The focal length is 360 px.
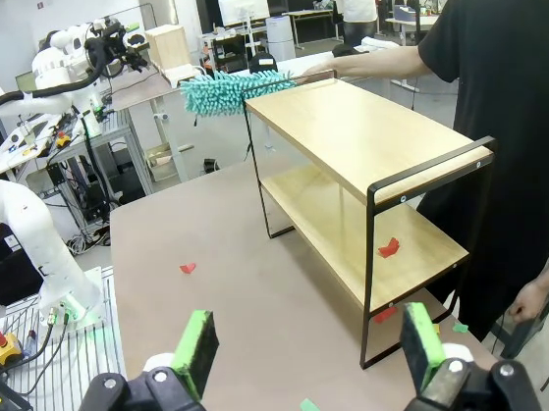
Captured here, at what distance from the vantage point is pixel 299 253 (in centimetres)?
78.9

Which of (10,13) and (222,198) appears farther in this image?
(10,13)

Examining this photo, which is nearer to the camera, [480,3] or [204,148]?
[480,3]

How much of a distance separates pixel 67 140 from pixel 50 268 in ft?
5.00

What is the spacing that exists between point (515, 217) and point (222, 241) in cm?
65.4

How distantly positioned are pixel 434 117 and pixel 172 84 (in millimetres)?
2519

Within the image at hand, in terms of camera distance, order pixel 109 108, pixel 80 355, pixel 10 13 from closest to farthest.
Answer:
1. pixel 80 355
2. pixel 109 108
3. pixel 10 13

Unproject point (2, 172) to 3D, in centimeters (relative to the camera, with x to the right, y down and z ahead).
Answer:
(-178.8, -21.9, 183.8)

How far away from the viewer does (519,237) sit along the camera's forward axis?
22.33 inches

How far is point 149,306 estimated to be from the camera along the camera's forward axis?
0.72 metres

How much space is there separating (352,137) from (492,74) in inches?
11.92

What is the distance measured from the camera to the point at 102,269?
3.406 ft

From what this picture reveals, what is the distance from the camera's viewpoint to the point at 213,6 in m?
5.66

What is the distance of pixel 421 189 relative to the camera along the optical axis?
1.191ft

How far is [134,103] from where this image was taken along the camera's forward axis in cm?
196.4

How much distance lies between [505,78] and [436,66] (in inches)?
8.09

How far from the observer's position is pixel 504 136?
1.684 ft

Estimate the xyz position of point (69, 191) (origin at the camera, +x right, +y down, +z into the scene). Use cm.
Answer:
(-140.2, -9.4, 214.6)

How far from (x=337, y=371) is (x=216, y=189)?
2.180 ft

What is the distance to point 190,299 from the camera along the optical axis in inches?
28.54

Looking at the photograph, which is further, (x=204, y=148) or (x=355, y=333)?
(x=204, y=148)

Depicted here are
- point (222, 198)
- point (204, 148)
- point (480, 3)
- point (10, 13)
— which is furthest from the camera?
point (10, 13)

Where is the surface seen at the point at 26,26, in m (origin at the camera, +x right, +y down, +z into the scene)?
(-4.217, -2.997, 4.377)
